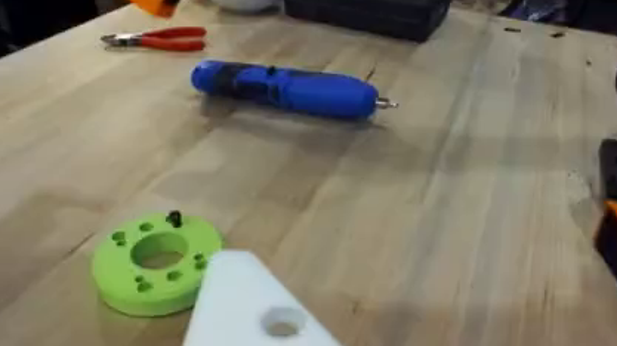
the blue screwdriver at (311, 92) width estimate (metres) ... 0.04
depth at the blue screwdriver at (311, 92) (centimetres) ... 56
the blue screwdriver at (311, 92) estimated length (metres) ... 0.23
